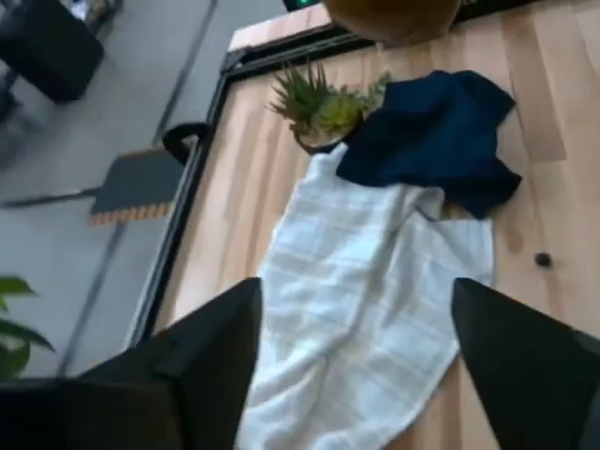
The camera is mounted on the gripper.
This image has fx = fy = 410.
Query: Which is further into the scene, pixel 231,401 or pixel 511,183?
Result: pixel 511,183
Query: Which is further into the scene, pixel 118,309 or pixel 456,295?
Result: pixel 118,309
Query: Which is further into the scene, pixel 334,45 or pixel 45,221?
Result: pixel 45,221
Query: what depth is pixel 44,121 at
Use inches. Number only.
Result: 136.1
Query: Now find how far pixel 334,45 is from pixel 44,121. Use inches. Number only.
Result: 138.1
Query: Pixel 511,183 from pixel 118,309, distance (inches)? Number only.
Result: 76.2
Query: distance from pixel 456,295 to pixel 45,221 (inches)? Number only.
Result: 120.3
